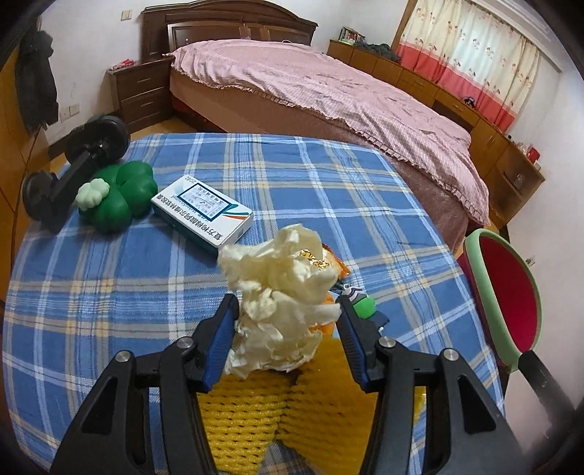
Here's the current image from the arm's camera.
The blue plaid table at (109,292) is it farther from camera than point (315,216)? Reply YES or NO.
NO
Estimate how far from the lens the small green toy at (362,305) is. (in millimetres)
162 mm
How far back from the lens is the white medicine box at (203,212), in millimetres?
180 mm
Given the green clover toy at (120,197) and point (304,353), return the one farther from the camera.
the green clover toy at (120,197)
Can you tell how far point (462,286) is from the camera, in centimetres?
21.6 cm
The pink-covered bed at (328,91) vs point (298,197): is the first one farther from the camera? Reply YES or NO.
YES
